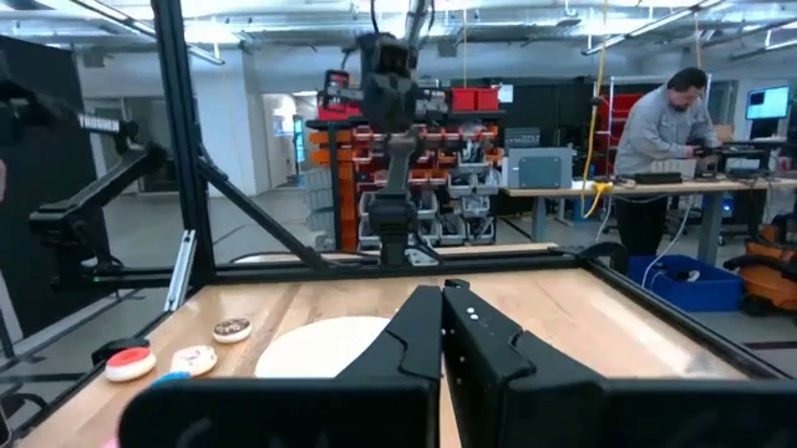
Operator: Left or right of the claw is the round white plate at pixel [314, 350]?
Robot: left
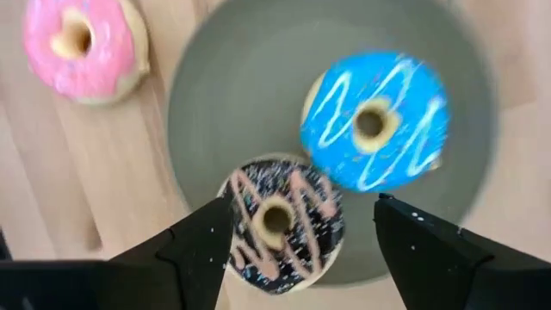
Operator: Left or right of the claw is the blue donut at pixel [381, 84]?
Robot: right
